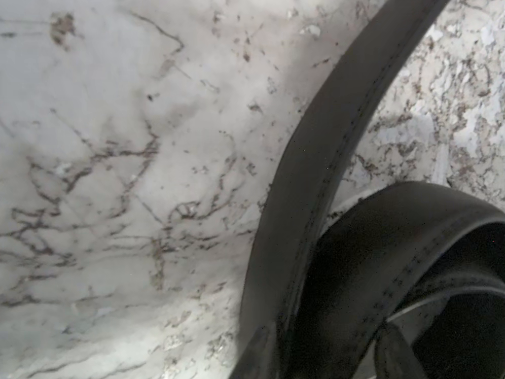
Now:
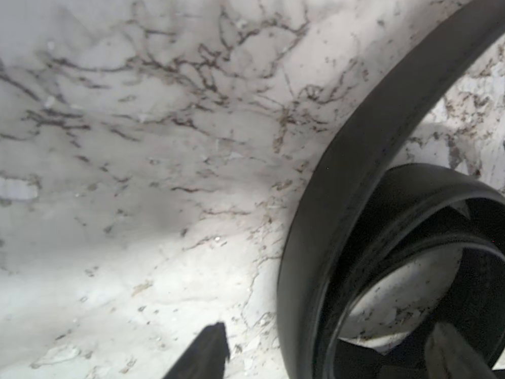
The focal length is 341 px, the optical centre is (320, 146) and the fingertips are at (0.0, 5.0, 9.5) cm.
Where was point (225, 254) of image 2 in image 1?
out of view
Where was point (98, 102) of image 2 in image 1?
out of view
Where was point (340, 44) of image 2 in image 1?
[208, 148]
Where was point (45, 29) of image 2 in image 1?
out of view
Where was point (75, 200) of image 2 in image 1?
out of view
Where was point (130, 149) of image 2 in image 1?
out of view
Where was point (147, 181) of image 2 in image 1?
out of view
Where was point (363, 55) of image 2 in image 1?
[242, 149]
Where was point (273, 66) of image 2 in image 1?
[123, 200]
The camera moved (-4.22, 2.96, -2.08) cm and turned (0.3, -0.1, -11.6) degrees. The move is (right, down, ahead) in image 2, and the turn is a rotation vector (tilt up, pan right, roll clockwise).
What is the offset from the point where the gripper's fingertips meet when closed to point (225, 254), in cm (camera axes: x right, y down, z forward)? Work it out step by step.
In image 1: out of view, so can't triangulate
Depth by eye ≈ 13.2 cm
Right of the camera ≈ -3.7 cm
Down from the camera ≈ 3.9 cm
From the fingertips = (right, down, depth) − fingertips = (-3.7, 3.9, 13.2) − (0.0, 5.0, 9.5) = (-3.7, -1.1, 3.7) cm
Between the fingers? no
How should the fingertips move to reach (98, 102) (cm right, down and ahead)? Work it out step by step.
In image 1: out of view, so can't triangulate
Depth by eye ≈ 10.1 cm
Right of the camera = (x − centre x) × depth ÷ focal length = (98 − 320) × 10.1 ÷ 341 = -6.6 cm
Down from the camera = (y − centre y) × depth ÷ focal length = (102 − 146) × 10.1 ÷ 341 = -1.3 cm
From the fingertips = (right, down, depth) − fingertips = (-6.6, -1.3, 10.1) − (0.0, 5.0, 9.5) = (-6.6, -6.3, 0.6) cm
Between the fingers? no
